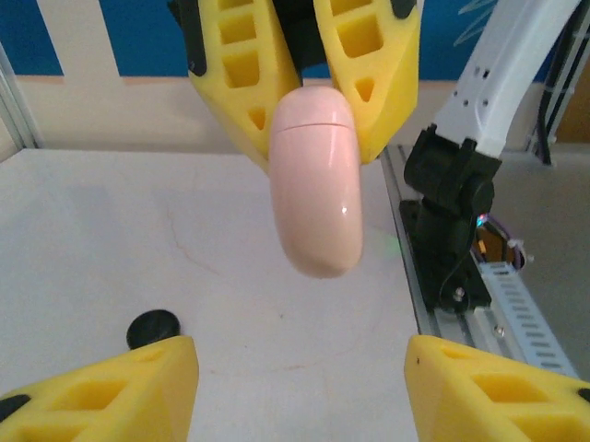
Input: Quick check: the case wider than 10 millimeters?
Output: yes
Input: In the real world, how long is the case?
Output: 44 millimeters
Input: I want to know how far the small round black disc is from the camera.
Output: 345 millimeters
